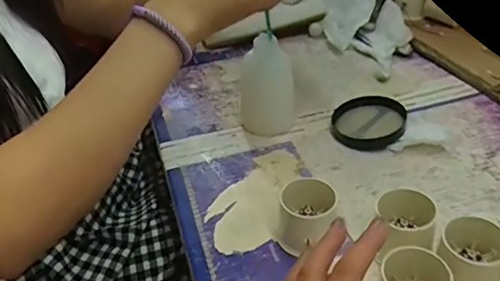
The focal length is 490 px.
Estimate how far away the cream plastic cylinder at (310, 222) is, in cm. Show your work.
Edges: (298, 179), (298, 256)
Actual span ~ 6.9 cm
Span in pixels = 256 - 179 = 77 px
Distance = focal length * actual span / span in pixels = 490 * 6.9 / 77 = 43.9 cm
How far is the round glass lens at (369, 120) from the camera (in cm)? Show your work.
Edges: (331, 123), (405, 123)
Actual span ~ 8.9 cm
Span in pixels = 405 - 331 = 74 px
Distance = focal length * actual span / span in pixels = 490 * 8.9 / 74 = 58.9 cm
